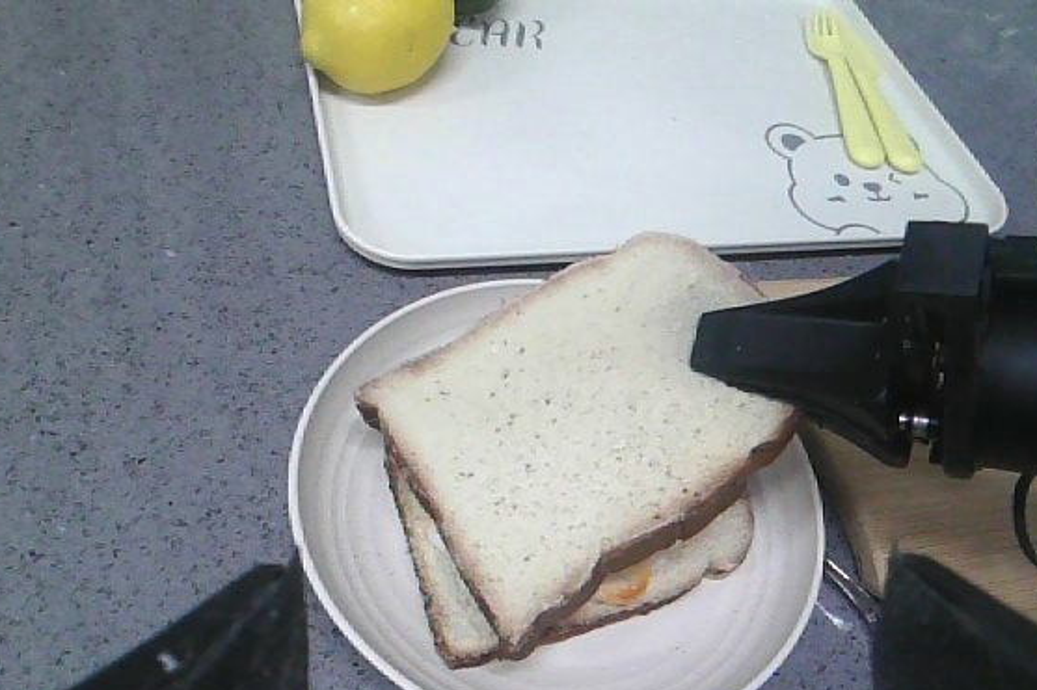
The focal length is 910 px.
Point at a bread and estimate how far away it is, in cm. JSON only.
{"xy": [563, 445], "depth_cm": 30.7}
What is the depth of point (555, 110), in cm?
51.3
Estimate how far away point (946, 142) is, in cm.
56.3
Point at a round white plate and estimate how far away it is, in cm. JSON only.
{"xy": [643, 679], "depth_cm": 32.0}
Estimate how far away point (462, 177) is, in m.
0.460
